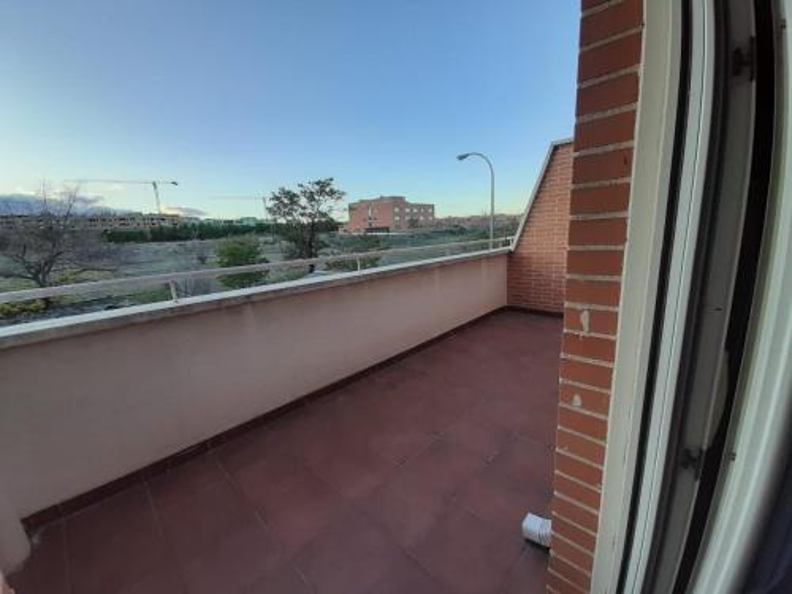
closer one (the spot at pixel [759, 474], the red floor tile at [206, 521]) ... spot at pixel [759, 474]
direct distance the red floor tile at [206, 521]–the spot at pixel [757, 48] (m) ... 2.72
depth to the spot at pixel [757, 48] (m) ... 0.98
measured distance the spot at pixel [759, 474] to the spot at pixel [203, 411] (m) ... 2.43
camera depth of the spot at pixel [232, 350] (m) ... 2.25
